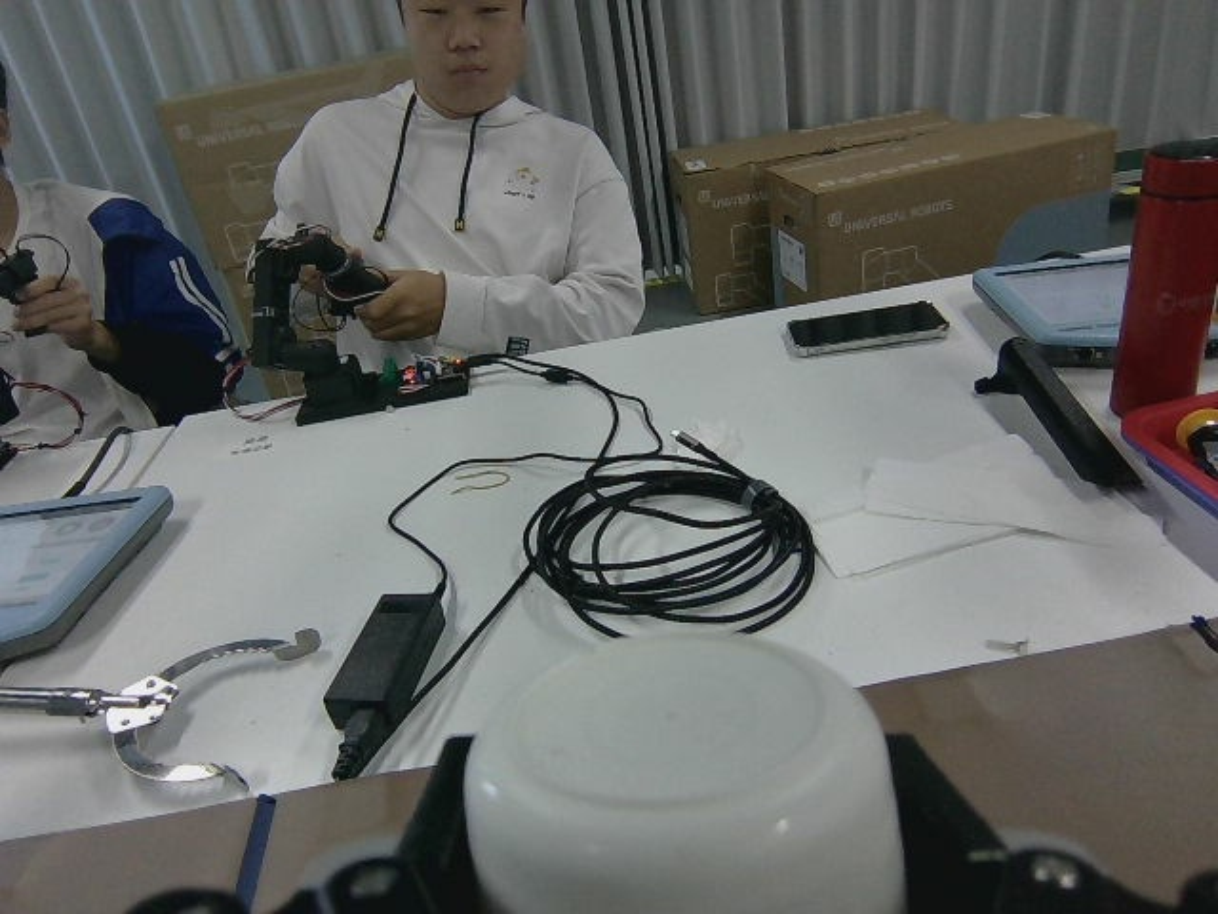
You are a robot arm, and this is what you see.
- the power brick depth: 600 millimeters.
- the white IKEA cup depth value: 109 millimeters.
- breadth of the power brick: 53 millimeters.
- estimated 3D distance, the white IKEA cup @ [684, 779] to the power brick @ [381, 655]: 527 millimeters.
